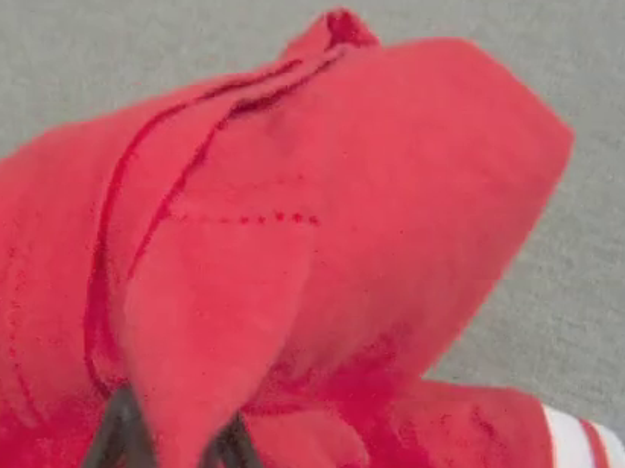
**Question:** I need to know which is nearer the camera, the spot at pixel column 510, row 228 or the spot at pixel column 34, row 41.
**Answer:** The spot at pixel column 510, row 228

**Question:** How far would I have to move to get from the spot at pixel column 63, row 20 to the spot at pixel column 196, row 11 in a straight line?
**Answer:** 2.1 inches

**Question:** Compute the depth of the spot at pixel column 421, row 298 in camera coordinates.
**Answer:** 5.2 inches

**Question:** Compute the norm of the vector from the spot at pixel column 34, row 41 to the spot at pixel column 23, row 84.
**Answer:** 1.0 inches

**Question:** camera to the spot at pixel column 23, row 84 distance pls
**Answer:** 11.1 inches

